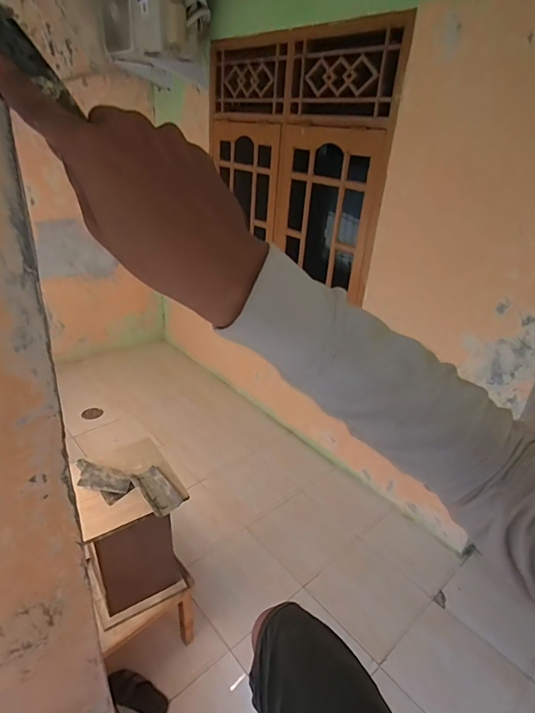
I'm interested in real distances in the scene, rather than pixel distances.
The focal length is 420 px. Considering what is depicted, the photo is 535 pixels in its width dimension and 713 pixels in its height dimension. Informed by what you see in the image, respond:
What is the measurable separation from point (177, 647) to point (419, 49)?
2393 mm

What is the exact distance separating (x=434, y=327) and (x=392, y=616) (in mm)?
1144

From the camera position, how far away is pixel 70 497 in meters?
0.40

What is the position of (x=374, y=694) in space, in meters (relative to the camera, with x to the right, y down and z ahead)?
(0.154, 0.487, 0.612)

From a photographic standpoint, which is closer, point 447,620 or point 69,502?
point 69,502

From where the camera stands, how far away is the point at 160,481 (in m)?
1.27

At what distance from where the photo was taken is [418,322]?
182.0cm

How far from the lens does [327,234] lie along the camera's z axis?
2.27 metres

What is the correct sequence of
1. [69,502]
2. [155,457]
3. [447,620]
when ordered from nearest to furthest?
[69,502] < [155,457] < [447,620]

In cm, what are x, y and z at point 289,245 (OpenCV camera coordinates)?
(12.9, -66.5, 254.5)

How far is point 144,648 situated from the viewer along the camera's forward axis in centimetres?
148.9

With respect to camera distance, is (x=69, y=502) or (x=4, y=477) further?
(x=69, y=502)

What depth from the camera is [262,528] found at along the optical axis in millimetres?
1961

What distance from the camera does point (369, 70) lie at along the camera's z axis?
5.791 feet

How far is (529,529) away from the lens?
25.2 centimetres

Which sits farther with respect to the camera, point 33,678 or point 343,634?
point 343,634

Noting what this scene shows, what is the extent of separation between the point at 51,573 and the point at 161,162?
408 mm

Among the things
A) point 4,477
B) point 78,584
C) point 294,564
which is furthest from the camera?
point 294,564

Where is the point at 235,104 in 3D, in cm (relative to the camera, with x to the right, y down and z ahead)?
(-18.6, -146.9, 247.0)

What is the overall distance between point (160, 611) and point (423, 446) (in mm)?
1429

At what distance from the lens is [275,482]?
2234 mm

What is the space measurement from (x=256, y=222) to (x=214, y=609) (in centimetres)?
208.1

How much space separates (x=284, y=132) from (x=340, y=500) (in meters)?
1.95
